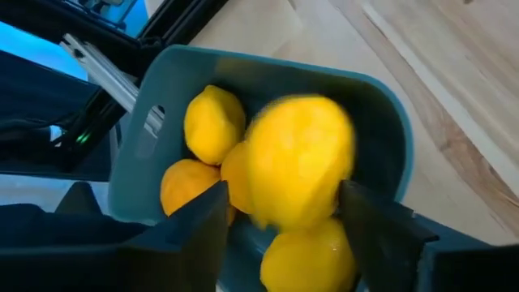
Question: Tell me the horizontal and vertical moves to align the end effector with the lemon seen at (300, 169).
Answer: Just 0.2 inches to the right and 0.4 inches up.

